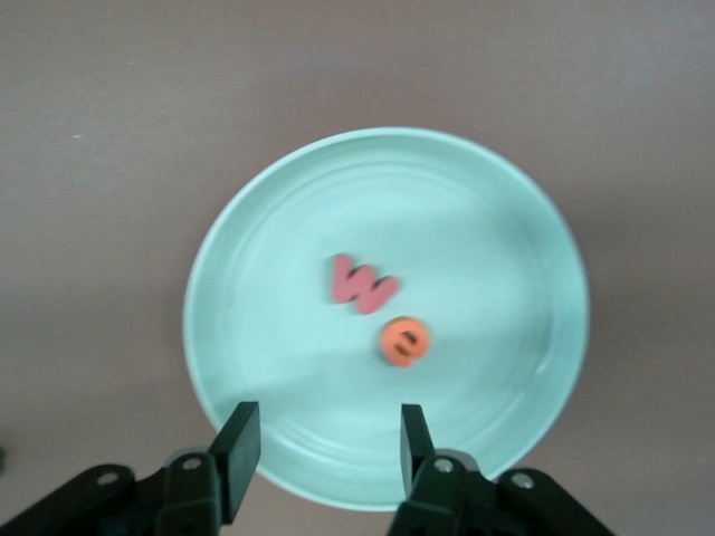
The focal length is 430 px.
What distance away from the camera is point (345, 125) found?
217 millimetres

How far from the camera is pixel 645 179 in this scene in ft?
0.745

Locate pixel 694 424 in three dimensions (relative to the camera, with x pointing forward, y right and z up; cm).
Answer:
(25.7, 20.1, -9.3)

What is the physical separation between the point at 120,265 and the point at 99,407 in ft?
0.277

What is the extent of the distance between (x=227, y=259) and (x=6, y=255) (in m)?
0.121

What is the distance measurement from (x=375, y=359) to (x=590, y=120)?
168 millimetres

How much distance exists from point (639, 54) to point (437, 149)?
118 millimetres

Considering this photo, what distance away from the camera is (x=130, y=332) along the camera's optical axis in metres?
0.235

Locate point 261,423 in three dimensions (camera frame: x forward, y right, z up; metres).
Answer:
(0.234, -0.053, -0.084)

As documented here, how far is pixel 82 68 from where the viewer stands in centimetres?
20.7

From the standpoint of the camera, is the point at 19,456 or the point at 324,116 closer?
the point at 324,116

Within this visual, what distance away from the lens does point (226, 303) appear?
0.219 meters

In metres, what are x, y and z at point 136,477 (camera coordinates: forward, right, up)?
(0.253, -0.132, -0.123)

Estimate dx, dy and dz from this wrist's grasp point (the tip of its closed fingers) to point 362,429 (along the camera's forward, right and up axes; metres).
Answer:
(0.081, 0.012, -0.031)

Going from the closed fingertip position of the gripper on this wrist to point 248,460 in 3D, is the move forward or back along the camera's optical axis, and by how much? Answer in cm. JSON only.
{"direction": "back", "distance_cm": 1.8}

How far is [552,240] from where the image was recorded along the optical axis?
0.210 m

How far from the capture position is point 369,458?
24.5 centimetres

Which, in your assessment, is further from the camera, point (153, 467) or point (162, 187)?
point (153, 467)

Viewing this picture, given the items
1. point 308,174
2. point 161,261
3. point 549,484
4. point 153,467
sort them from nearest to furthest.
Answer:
1. point 549,484
2. point 308,174
3. point 161,261
4. point 153,467

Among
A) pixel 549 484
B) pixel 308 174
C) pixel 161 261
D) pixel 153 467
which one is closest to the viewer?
pixel 549 484

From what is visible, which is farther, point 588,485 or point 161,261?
point 588,485

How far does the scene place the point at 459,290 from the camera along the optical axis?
229 millimetres

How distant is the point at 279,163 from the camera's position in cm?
19.2

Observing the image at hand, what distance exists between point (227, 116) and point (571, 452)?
0.894 feet

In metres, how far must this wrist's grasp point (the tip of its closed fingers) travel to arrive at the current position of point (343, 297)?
0.077

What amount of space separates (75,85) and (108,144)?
31 millimetres

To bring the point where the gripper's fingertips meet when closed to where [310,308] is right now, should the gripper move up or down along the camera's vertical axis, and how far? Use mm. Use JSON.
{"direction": "up", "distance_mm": 39}
